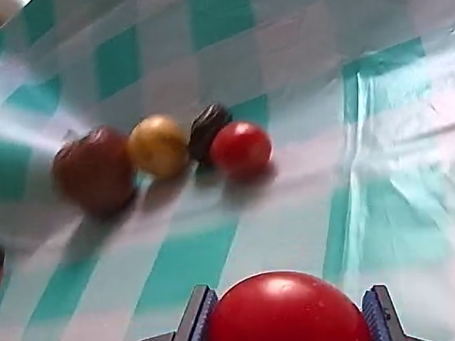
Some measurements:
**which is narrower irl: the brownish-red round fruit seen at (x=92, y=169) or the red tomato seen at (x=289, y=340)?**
The red tomato

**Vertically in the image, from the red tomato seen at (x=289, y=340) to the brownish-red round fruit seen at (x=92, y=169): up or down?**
Up

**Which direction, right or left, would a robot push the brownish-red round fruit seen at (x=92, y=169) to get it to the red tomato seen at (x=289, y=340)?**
Right

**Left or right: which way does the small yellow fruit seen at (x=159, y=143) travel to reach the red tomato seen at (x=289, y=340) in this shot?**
Right

